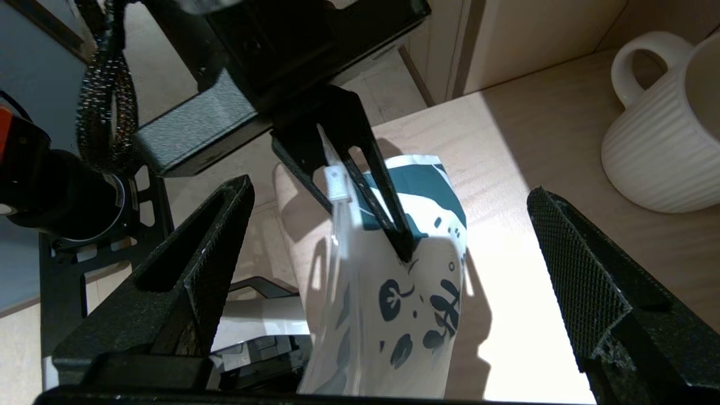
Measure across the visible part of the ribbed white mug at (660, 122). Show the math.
Real span ≈ 12.4 cm
Edge pixels: (660, 32), (660, 211)
Apparent span = 211 - 32 = 179 px
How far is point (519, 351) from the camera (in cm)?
25.9
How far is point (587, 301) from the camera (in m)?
0.086
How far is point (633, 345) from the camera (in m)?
0.070
